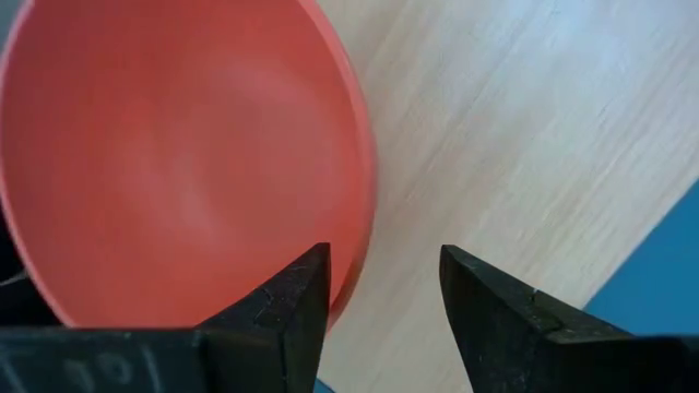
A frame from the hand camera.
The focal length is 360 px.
[INFO] EE-frame delta to the red bowl at <188, 159>: 0.091 meters to the left, 0.013 meters up, 0.070 meters forward.
